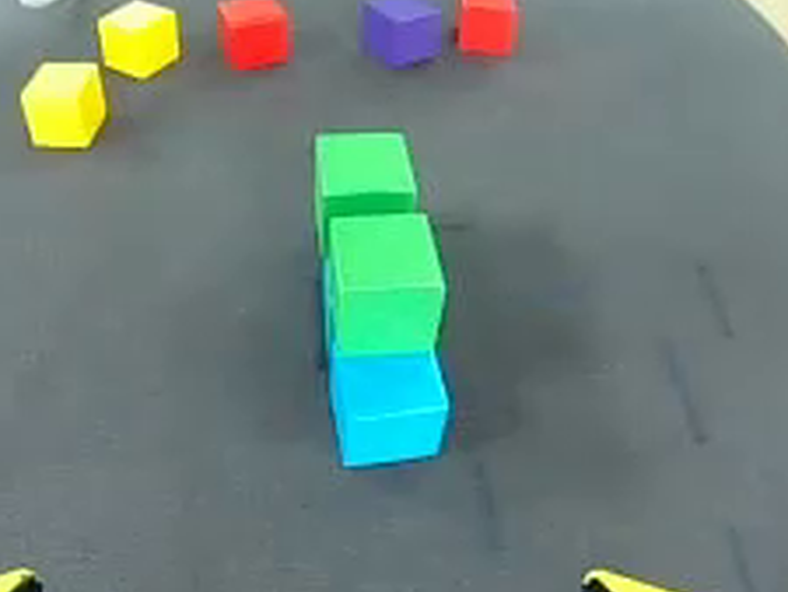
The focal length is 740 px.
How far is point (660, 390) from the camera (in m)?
0.248
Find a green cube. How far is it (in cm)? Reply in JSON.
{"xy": [390, 281], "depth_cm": 20.2}
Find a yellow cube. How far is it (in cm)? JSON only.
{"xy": [61, 103], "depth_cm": 31.7}
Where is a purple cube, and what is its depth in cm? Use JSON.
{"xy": [404, 33], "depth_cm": 36.4}
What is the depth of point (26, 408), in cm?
24.1
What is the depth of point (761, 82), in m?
0.392
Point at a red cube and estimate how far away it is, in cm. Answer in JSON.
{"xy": [257, 26], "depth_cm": 36.1}
